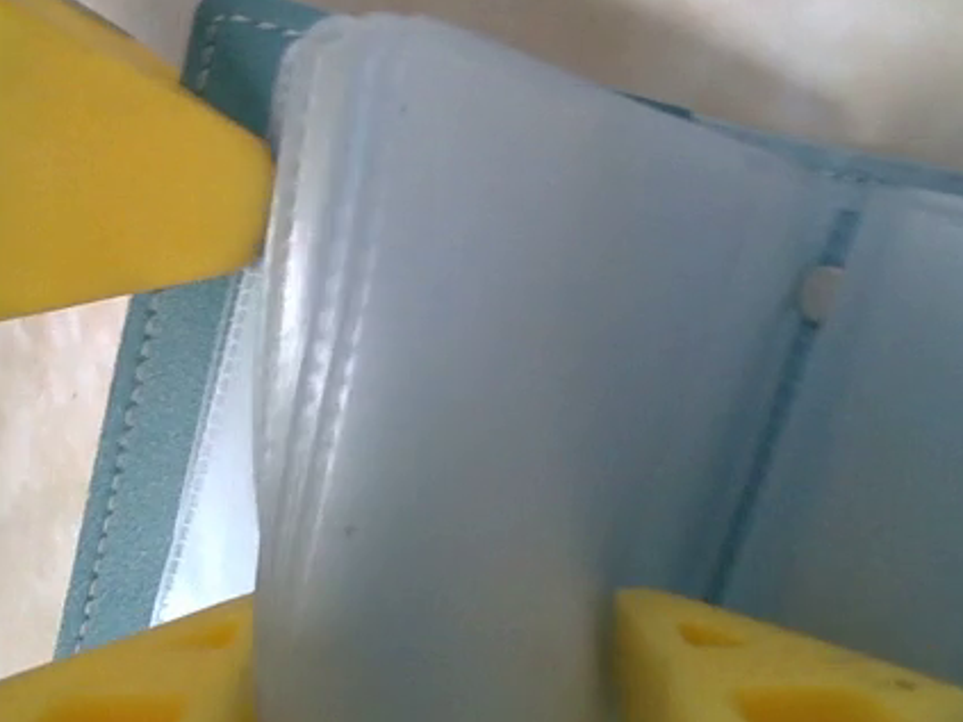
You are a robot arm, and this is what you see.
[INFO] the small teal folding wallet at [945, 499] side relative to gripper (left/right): right
